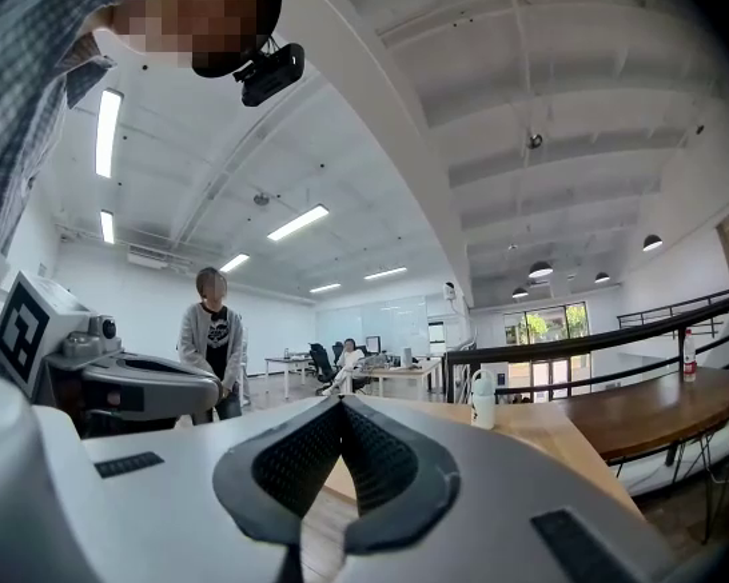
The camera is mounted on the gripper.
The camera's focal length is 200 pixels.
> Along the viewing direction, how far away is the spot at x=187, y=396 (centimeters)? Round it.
Somewhere near 11 cm.
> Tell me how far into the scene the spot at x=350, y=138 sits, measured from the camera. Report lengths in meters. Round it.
It's roughly 2.30 m from the lens.
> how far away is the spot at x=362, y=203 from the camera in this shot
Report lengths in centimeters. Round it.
About 365 cm from the camera.
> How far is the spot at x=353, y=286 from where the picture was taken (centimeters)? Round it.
That's 640 cm.
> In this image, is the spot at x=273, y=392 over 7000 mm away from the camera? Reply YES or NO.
NO.
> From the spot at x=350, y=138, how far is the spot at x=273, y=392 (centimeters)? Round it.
About 480 cm.
